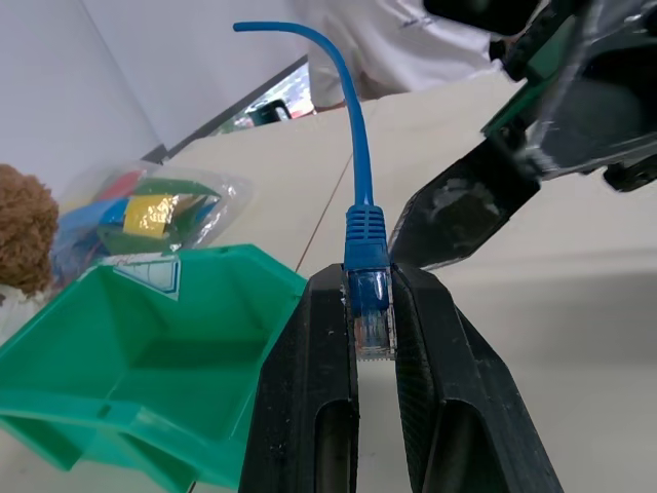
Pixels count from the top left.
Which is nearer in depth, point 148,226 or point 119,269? Point 119,269.
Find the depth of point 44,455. 219 mm.
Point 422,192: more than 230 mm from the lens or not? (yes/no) No.
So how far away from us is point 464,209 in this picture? 129 mm.
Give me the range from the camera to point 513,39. 127 mm.
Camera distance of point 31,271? 238 mm.
